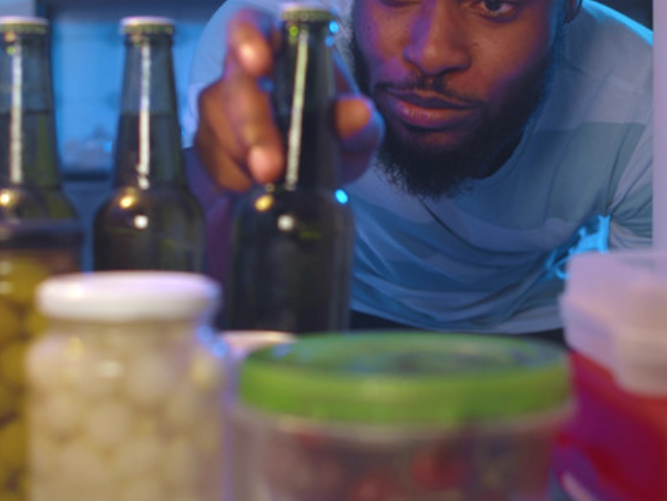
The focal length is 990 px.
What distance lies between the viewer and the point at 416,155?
5.58ft

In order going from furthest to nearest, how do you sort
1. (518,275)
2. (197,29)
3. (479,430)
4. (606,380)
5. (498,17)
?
1. (197,29)
2. (518,275)
3. (498,17)
4. (606,380)
5. (479,430)

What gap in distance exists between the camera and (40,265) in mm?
597

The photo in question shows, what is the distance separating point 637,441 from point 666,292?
0.09 meters

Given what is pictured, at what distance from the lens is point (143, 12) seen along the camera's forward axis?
3530 millimetres

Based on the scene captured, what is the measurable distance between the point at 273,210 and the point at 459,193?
1099 millimetres

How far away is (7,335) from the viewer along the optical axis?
594 millimetres

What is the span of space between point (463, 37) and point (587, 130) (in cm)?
38

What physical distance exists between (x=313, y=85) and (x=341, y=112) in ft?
0.17

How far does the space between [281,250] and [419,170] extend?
1.03 m

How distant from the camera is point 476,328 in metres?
2.01

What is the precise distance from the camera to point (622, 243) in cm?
183

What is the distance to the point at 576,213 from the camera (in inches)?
70.9

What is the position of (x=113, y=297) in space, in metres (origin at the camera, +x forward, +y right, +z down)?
(0.49, -0.11, 0.02)

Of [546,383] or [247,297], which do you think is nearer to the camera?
[546,383]

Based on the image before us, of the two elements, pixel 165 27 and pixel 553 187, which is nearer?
pixel 165 27

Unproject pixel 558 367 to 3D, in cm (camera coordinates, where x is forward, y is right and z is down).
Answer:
(53, 12, 6)

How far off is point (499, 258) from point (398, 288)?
0.21m

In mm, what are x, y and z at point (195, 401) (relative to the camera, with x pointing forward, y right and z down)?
(522, -73, 80)

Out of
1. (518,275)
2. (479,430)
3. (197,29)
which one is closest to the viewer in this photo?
(479,430)

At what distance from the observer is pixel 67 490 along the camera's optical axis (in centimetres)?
52

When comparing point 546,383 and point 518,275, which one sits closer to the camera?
point 546,383

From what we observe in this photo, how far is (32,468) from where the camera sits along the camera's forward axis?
21.3 inches
